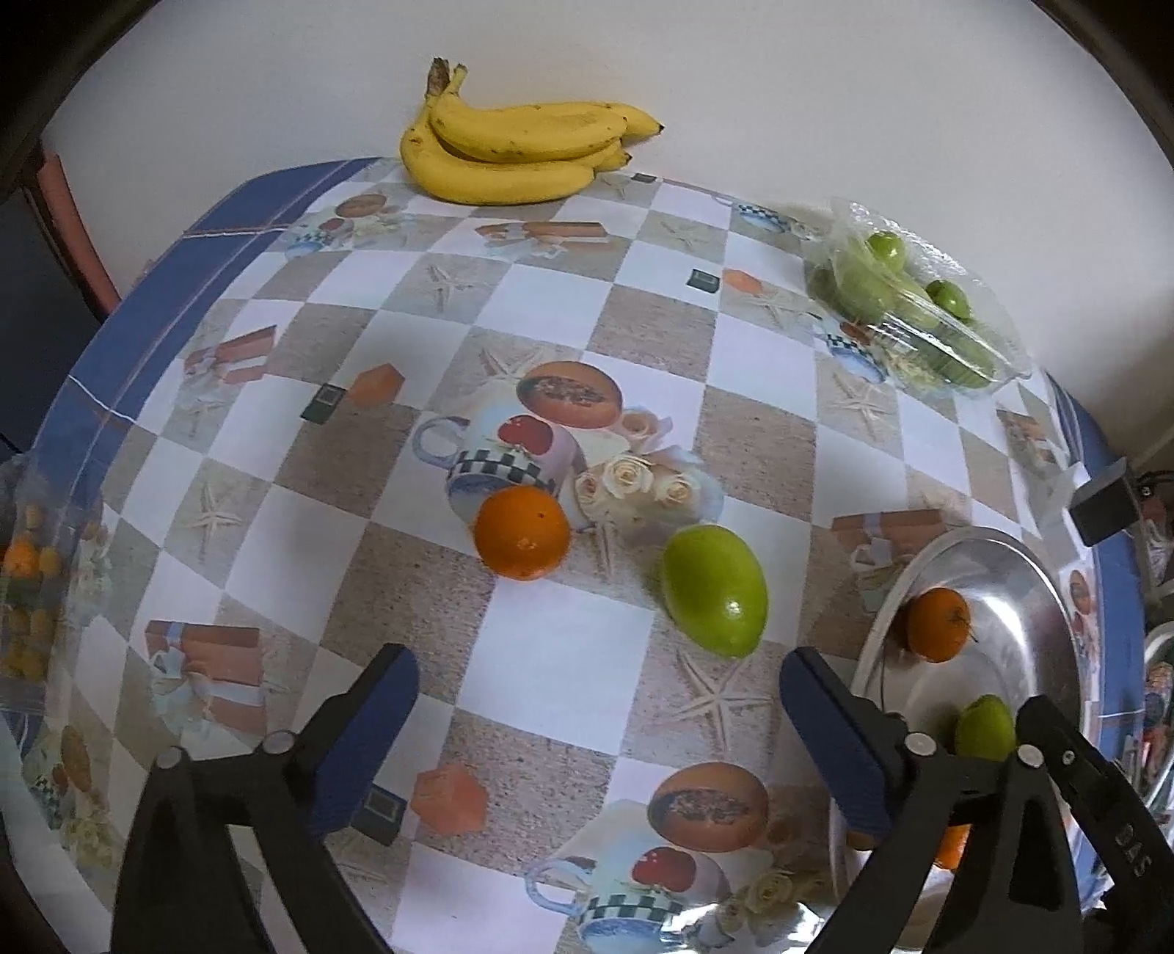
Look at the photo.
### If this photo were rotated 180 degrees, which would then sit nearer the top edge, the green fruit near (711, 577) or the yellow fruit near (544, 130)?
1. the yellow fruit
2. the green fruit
2.

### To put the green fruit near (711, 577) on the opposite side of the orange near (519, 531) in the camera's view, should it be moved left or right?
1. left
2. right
1.

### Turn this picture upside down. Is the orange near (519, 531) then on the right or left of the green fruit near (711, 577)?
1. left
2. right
2.

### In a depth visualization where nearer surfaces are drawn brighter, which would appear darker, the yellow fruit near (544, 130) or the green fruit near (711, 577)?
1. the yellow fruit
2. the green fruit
1.

